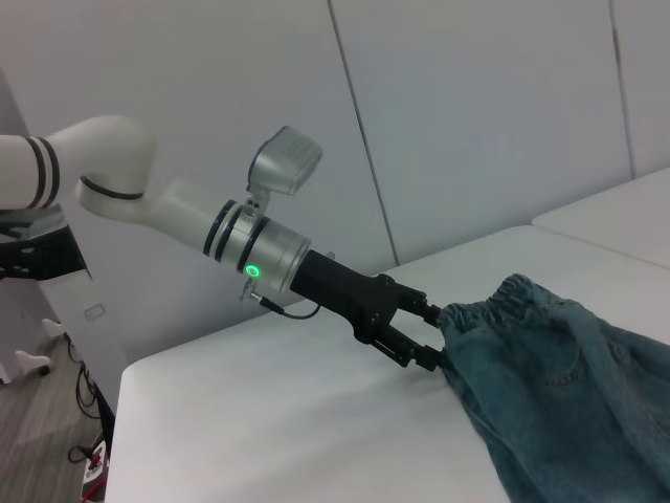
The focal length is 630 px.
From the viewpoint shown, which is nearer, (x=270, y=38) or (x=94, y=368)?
(x=270, y=38)

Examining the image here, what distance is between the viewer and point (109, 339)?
1696 millimetres

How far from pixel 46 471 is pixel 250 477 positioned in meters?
2.107

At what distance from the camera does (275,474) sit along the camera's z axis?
0.514m

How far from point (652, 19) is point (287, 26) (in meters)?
0.514

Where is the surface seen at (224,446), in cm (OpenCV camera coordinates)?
(-10.6, 17.4, 57.5)

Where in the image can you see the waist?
(503, 304)

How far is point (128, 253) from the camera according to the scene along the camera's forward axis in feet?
2.683

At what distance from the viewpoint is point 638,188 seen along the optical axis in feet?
3.031

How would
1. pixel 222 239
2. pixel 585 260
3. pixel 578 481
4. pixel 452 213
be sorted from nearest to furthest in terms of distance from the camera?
pixel 578 481, pixel 222 239, pixel 585 260, pixel 452 213

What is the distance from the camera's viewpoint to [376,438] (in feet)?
1.699

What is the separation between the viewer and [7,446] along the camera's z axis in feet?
8.458

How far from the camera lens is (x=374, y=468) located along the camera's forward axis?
48.2 centimetres

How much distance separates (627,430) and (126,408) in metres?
0.517

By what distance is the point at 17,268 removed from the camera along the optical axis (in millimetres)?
1623

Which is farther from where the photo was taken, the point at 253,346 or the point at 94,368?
the point at 94,368

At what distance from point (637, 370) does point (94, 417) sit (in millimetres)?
1918

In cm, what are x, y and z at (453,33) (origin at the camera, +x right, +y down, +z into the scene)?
(14.4, -28.4, 82.3)
